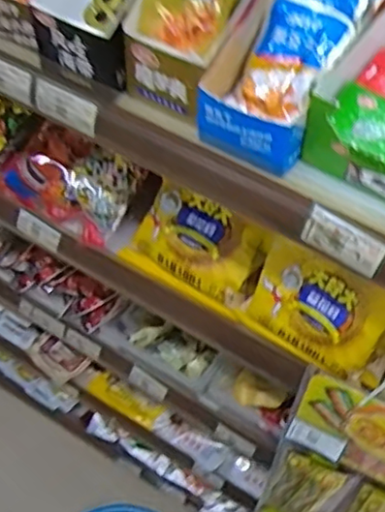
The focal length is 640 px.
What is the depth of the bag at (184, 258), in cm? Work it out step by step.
Edges: (143, 217), (257, 280)
True span ~ 13.6 cm
Span in the image = sqrt((257 - 143)**2 + (280 - 217)**2) = 130 px
Depth = focal length * true span / span in the image = 640 * 13.6 / 130 = 67.0 cm
